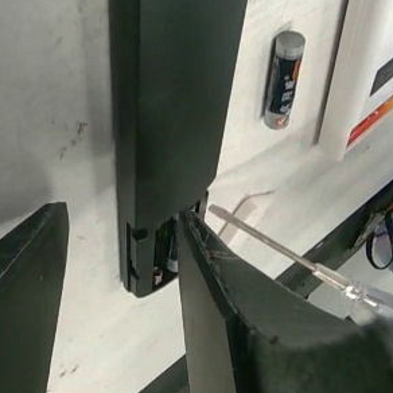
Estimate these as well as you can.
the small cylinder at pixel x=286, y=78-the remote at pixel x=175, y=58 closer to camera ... remote
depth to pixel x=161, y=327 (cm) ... 30.6
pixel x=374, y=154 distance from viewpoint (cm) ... 38.3
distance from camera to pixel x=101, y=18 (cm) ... 12.0
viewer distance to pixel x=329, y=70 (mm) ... 233
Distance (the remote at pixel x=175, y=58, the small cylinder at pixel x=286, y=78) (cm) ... 7.1
